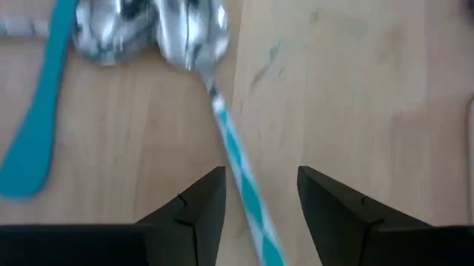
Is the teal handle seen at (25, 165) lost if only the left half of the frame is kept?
no
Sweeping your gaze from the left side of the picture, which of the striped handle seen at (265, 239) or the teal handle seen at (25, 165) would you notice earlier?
the teal handle
